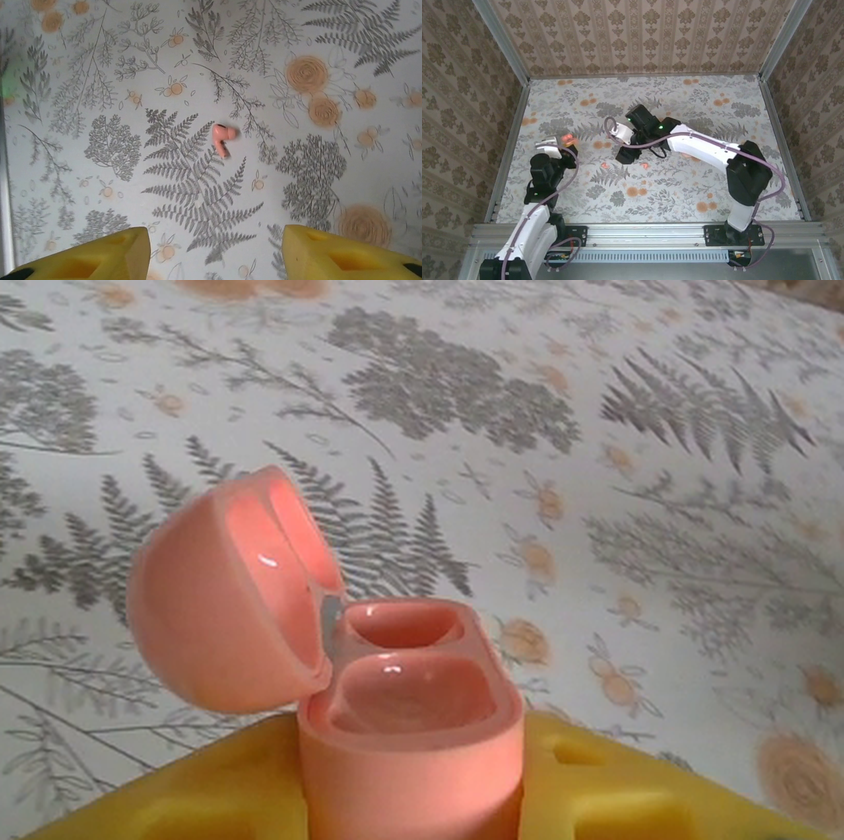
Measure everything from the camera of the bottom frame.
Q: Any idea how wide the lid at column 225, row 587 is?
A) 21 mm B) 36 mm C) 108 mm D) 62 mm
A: A
